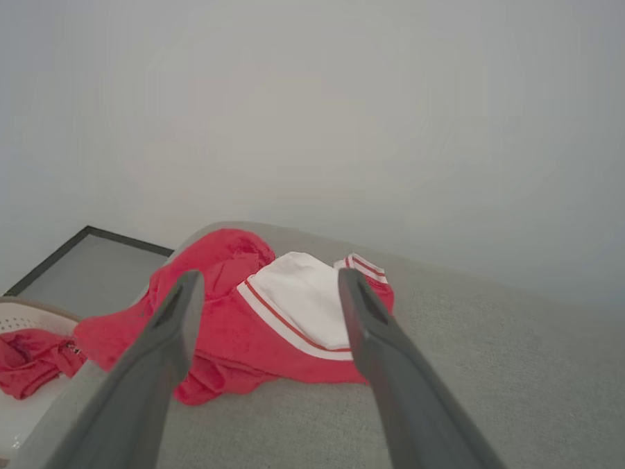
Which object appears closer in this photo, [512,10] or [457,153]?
[512,10]

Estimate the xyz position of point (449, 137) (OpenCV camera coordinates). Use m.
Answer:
(0.215, -0.154, 0.550)

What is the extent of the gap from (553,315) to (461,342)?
141mm

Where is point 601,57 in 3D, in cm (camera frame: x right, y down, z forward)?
(37.6, -23.1, 45.0)

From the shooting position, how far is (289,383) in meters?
0.305

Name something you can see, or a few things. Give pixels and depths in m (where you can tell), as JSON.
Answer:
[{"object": "smaller all-red cloth", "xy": [23, 361]}, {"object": "garment", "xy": [236, 337], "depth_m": 0.273}]

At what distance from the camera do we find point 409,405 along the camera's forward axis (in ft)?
0.216

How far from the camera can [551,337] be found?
39.4 centimetres

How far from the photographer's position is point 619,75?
46.0cm

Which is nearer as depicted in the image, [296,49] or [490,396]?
[490,396]

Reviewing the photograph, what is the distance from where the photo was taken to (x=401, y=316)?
38.0 centimetres

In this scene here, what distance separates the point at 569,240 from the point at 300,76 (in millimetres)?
548

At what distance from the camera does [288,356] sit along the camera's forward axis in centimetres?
28.5

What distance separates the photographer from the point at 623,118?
0.495 meters

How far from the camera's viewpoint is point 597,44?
44.1cm

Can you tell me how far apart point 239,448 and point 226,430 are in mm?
17

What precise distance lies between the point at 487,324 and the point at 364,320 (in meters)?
0.367

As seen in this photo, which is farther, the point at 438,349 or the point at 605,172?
the point at 605,172
